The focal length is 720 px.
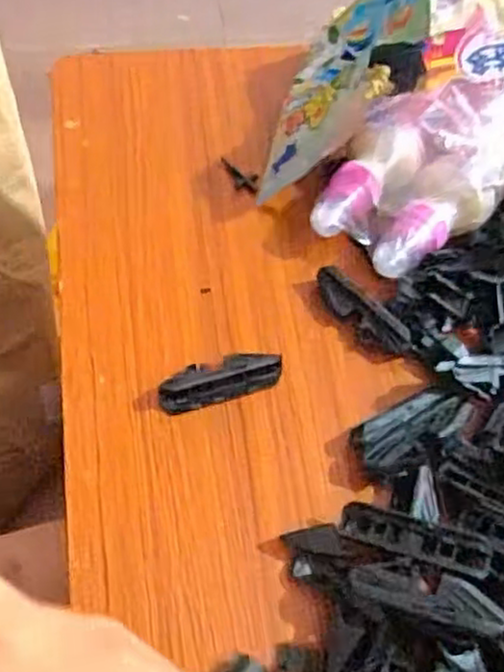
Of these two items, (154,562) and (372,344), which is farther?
(372,344)

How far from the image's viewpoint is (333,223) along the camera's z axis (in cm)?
45.3

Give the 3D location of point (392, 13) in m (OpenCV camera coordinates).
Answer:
(0.089, -0.203, 0.472)

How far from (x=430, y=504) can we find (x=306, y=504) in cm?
6.5

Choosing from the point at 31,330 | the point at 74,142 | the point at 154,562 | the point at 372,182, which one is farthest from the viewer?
the point at 31,330

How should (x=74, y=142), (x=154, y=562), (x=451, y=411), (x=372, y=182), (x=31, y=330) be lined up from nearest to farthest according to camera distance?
(x=154, y=562), (x=451, y=411), (x=372, y=182), (x=74, y=142), (x=31, y=330)

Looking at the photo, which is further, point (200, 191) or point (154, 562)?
point (200, 191)

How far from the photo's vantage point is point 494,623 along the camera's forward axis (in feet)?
1.061

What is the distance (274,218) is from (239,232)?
0.028m

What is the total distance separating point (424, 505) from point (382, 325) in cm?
11.4

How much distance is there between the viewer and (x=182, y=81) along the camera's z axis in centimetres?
53.4

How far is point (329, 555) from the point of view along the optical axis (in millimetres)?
362

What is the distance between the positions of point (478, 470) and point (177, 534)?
0.164 m

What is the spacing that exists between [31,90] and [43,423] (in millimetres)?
917

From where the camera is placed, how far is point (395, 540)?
35.9cm

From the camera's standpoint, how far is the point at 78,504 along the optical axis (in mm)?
378

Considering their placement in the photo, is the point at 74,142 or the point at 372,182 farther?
the point at 74,142

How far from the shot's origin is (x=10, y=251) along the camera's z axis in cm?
73.0

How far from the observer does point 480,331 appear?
0.452 metres

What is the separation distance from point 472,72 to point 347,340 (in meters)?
0.162

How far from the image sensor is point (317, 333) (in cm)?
44.4

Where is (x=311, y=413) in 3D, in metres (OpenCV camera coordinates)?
(0.034, 0.045, 0.417)

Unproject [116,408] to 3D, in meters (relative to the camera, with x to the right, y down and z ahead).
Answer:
(-0.077, 0.041, 0.406)
